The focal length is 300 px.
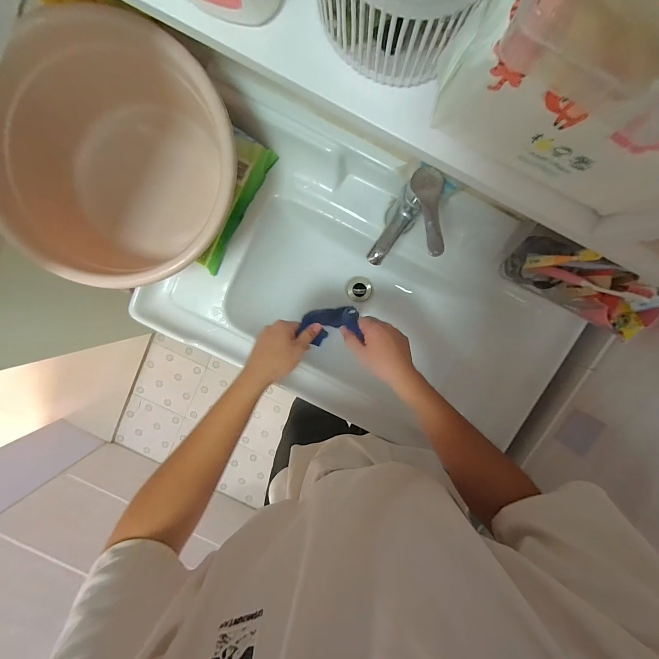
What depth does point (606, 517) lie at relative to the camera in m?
0.30

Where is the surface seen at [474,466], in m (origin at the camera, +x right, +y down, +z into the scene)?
(0.199, 0.189, 0.408)

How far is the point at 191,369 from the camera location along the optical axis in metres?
1.47

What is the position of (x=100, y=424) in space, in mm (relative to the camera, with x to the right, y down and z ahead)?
(-1302, 539, 1685)

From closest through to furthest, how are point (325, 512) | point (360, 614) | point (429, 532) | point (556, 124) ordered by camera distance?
1. point (556, 124)
2. point (360, 614)
3. point (429, 532)
4. point (325, 512)

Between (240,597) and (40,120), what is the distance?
67.5 centimetres

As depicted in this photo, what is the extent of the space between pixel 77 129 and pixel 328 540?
695mm

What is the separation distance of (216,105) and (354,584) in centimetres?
56.2

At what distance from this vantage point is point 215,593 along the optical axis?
254 millimetres

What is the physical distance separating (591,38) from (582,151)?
0.06m

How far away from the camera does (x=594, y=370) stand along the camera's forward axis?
528 mm

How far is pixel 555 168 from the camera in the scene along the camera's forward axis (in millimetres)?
200

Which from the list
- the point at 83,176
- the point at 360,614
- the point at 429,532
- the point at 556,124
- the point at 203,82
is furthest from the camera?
the point at 83,176

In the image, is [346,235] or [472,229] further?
[346,235]

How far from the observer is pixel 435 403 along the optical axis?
44.1 centimetres

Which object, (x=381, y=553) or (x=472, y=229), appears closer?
(x=381, y=553)

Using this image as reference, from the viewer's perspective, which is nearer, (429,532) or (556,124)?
(556,124)

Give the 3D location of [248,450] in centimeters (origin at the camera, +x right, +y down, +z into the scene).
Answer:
(-41.1, 61.4, 150.9)

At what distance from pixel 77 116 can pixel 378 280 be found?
0.62 m

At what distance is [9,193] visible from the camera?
430 mm

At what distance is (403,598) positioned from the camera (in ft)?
0.74

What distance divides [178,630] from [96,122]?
68.8cm

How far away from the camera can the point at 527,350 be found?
0.59 meters
